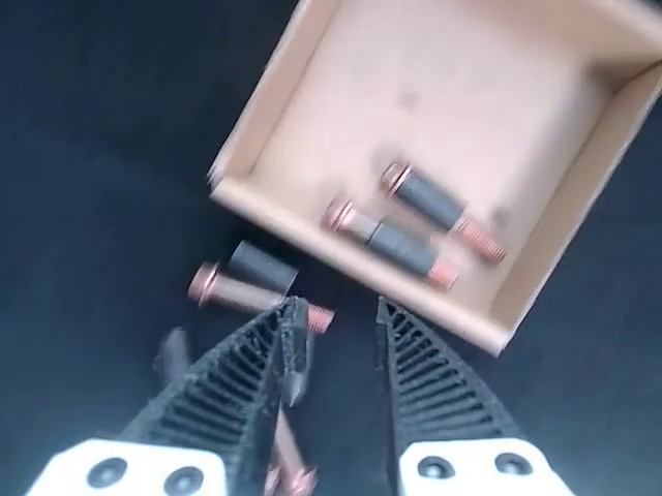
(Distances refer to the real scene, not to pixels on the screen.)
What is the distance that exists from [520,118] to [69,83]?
25.8cm

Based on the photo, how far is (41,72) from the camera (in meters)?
0.278

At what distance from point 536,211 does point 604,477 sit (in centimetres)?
15.1

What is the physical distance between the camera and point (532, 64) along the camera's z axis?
25.3cm

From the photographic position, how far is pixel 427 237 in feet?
0.847

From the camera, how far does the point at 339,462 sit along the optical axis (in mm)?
266

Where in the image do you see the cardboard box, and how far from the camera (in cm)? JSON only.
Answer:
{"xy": [472, 89], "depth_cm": 25.6}

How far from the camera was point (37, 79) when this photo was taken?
0.278 metres

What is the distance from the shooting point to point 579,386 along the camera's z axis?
0.256 m

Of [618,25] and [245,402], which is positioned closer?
[245,402]

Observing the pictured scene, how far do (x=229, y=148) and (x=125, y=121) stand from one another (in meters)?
0.093

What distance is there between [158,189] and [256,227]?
61 millimetres

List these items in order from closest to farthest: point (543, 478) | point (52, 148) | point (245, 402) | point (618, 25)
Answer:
point (543, 478) < point (245, 402) < point (618, 25) < point (52, 148)

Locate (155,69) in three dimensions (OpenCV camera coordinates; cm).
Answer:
(-9.8, -9.9, 27.3)

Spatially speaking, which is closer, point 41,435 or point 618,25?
point 618,25

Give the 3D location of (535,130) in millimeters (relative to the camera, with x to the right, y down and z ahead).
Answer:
(113, -59, 253)

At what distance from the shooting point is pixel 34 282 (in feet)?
0.914

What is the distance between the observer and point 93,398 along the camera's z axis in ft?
0.906
